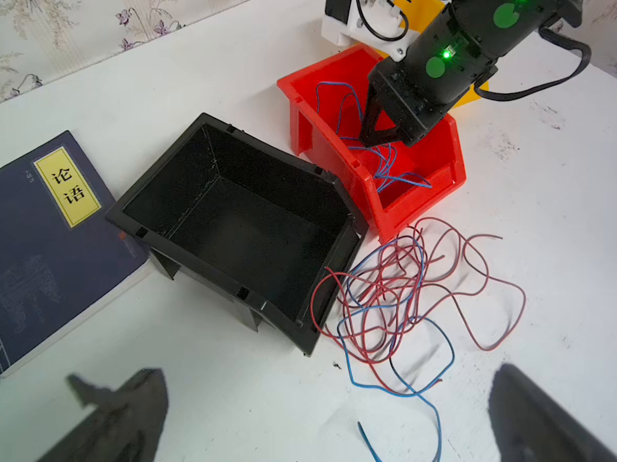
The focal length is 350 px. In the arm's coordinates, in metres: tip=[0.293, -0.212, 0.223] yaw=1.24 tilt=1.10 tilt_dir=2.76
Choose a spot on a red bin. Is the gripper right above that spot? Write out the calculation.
Red bin: pixel (389, 207)
Spot straight below the gripper: (307, 430)
Offset right in the image ≈ 0.069 m
Offset up in the image ≈ 0.159 m
Image right, in the arm's axes = (cos(yaw), sin(yaw)) = (cos(1.24), sin(1.24)) = (0.325, 0.946)
Image up, in the arm's axes = (-sin(yaw), cos(yaw)) = (-0.946, 0.325)
Move = offset right × image right + offset up × image up = 0.069 × (0.325, 0.946) + 0.159 × (-0.946, 0.325) = (-0.128, 0.117) m
Target = tip + move = (0.293, -0.212) + (-0.128, 0.117) = (0.165, -0.095) m
Distance to move = √((-0.128)² + 0.117²) = 0.173 m
Lined up (within 0.02 m)? 0.173 ≥ 0.02, so no
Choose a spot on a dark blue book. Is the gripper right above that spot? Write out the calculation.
Dark blue book: pixel (43, 262)
Spot straight below the gripper: (307, 430)
Offset right in the image ≈ -0.237 m
Offset up in the image ≈ 0.116 m
Image right, in the arm's axes = (cos(yaw), sin(yaw)) = (cos(1.24), sin(1.24)) = (0.325, 0.946)
Image up, in the arm's axes = (-sin(yaw), cos(yaw)) = (-0.946, 0.325)
Move = offset right × image right + offset up × image up = -0.237 × (0.325, 0.946) + 0.116 × (-0.946, 0.325) = (-0.187, -0.187) m
Target = tip + move = (0.293, -0.212) + (-0.187, -0.187) = (0.106, -0.399) m
Distance to move = √((-0.187)² + (-0.187)²) = 0.264 m
Lined up (within 0.02 m)? 0.264 ≥ 0.02, so no
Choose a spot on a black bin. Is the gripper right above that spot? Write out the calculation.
Black bin: pixel (242, 212)
Spot straight below the gripper: (307, 430)
Offset right in the image ≈ -0.071 m
Offset up in the image ≈ 0.174 m
Image right, in the arm's axes = (cos(yaw), sin(yaw)) = (cos(1.24), sin(1.24)) = (0.325, 0.946)
Image up, in the arm's axes = (-sin(yaw), cos(yaw)) = (-0.946, 0.325)
Move = offset right × image right + offset up × image up = -0.071 × (0.325, 0.946) + 0.174 × (-0.946, 0.325) = (-0.188, -0.011) m
Target = tip + move = (0.293, -0.212) + (-0.188, -0.011) = (0.105, -0.223) m
Distance to move = √((-0.188)² + (-0.011)²) = 0.188 m
Lined up (within 0.02 m)? 0.188 ≥ 0.02, so no
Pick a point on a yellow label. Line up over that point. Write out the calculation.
Yellow label: pixel (68, 186)
Spot straight below the gripper: (307, 430)
Offset right in the image ≈ -0.244 m
Offset up in the image ≈ 0.191 m
Image right, in the arm's axes = (cos(yaw), sin(yaw)) = (cos(1.24), sin(1.24)) = (0.325, 0.946)
Image up, in the arm's axes = (-sin(yaw), cos(yaw)) = (-0.946, 0.325)
Move = offset right × image right + offset up × image up = -0.244 × (0.325, 0.946) + 0.191 × (-0.946, 0.325) = (-0.260, -0.169) m
Target = tip + move = (0.293, -0.212) + (-0.260, -0.169) = (0.033, -0.381) m
Distance to move = √((-0.260)² + (-0.169)²) = 0.310 m
Lined up before moving (within 0.02 m)? 0.310 ≥ 0.02, so no
